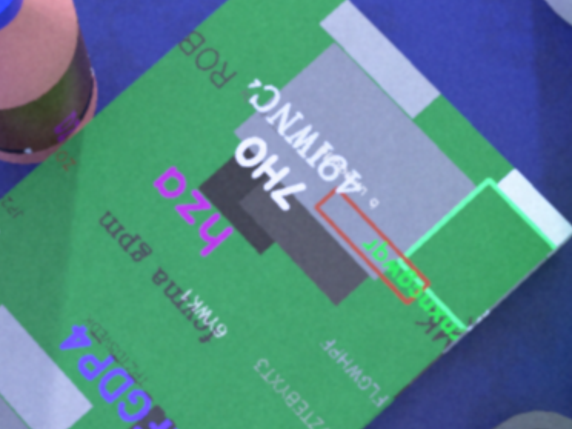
For the bottle at column 3, row 46 and point column 403, row 423, whose distance to the camera is larger?
=> point column 403, row 423
Let me know the depth of the book at column 209, row 291. Measure in centimeters.
=> 55.6
At what distance from the camera does point column 288, row 232 appear? Measure in centimeters.
=> 56.2
Let me check the distance from point column 403, row 423 to the bottle at column 3, row 46. Measure in centimeters.
=> 21.3
